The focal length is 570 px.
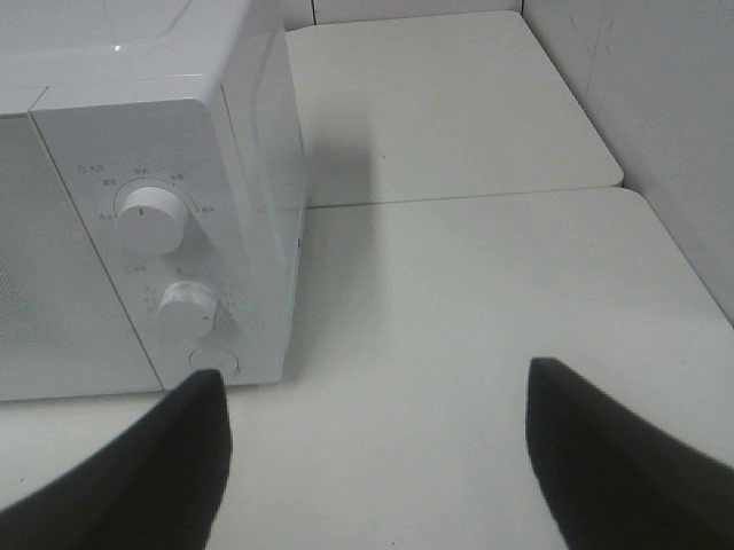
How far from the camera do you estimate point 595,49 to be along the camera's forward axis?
705 millimetres

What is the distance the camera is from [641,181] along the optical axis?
1.964 feet

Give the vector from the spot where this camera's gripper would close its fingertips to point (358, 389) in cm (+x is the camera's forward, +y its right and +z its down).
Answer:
(32.4, -0.7, 7.3)

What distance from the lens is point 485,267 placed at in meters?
0.549

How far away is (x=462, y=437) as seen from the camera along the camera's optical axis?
411mm

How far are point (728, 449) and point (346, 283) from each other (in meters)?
0.321

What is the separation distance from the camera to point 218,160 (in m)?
0.318

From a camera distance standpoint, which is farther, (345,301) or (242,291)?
(345,301)

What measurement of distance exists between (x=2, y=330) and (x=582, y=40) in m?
0.716

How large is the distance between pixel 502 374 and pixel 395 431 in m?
0.101

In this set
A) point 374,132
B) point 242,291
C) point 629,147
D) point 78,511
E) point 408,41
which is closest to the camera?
point 78,511

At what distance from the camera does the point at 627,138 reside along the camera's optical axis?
62.5cm

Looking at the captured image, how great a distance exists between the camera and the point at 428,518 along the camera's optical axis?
0.368 meters

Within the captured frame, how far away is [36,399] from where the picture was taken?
44.2 cm

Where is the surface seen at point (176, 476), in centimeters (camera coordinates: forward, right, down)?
(9.4, -3.1, 3.6)

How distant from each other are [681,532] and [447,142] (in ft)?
2.235

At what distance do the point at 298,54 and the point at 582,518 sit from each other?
0.915 meters

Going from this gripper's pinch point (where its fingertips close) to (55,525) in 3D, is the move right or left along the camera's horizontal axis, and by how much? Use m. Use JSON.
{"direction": "left", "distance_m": 0.034}

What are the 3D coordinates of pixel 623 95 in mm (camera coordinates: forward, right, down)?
(634, 280, -174)

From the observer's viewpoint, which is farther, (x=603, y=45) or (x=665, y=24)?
(x=603, y=45)

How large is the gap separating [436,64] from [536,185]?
0.337 m

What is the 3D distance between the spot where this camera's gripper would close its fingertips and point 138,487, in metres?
0.053

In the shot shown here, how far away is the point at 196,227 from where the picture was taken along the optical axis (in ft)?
1.131

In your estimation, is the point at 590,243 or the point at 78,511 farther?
the point at 590,243

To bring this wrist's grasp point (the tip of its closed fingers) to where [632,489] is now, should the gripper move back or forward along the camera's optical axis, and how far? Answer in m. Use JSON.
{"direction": "back", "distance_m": 0.045}

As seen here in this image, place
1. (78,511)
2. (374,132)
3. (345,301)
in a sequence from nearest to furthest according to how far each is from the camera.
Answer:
(78,511) → (345,301) → (374,132)

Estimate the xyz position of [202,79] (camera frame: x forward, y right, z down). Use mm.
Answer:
(303, -87, -92)
